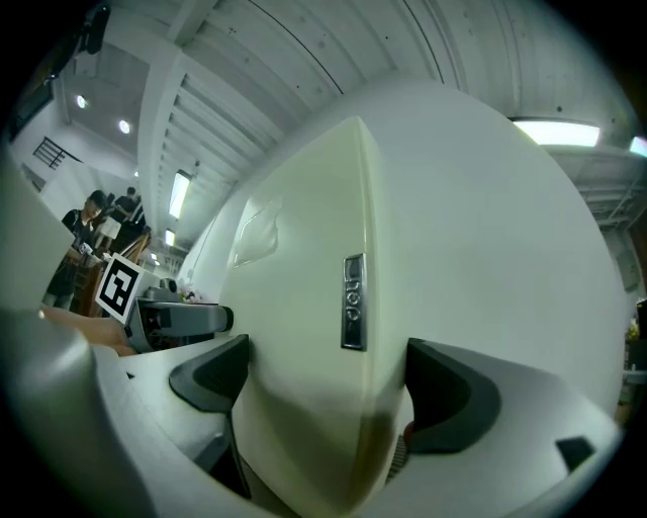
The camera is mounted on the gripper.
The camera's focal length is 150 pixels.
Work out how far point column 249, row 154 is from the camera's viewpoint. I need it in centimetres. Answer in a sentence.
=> The distance from the camera to point column 249, row 154 is 142.3 centimetres.
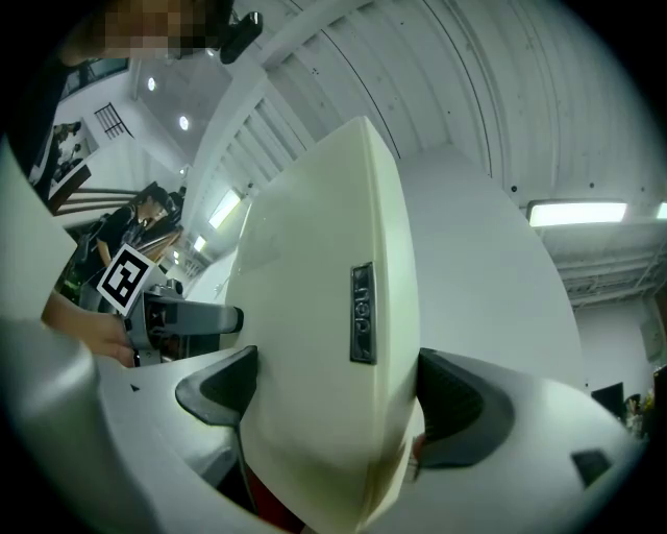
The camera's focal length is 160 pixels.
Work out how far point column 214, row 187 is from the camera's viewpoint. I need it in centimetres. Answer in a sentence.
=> The distance from the camera to point column 214, row 187 is 218.3 centimetres.
